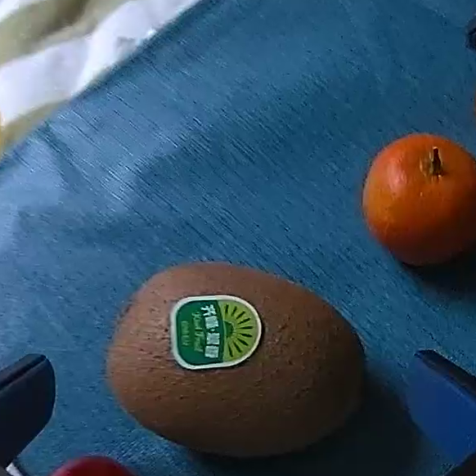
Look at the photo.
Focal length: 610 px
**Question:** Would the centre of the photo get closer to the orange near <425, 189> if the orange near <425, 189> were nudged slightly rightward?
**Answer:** no

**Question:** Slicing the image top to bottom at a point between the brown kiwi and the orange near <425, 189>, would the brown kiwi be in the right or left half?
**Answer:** left

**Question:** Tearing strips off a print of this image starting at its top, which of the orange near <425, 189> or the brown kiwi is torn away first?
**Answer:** the orange

